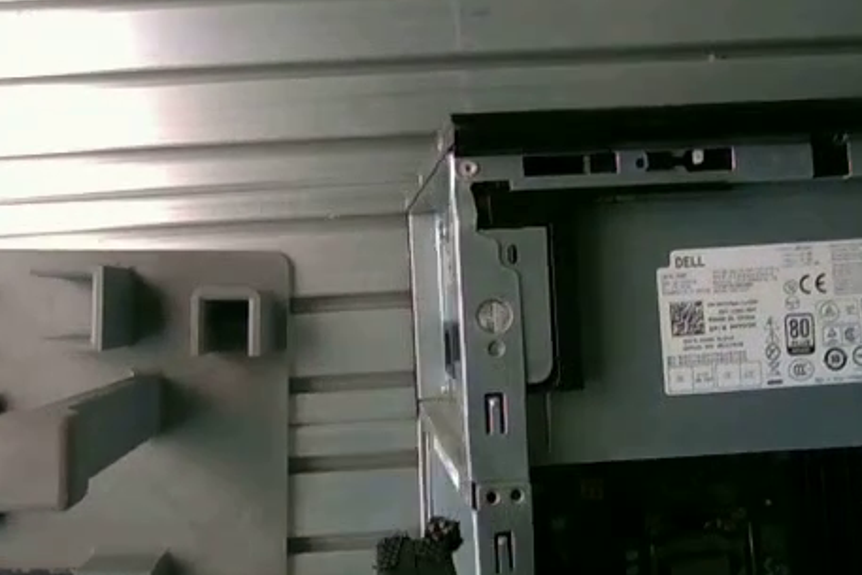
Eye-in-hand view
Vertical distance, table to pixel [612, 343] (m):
0.154
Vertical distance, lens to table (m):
0.371
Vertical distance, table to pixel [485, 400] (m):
0.166
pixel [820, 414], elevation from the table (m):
0.152
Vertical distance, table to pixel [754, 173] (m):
0.163
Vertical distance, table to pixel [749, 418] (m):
0.152
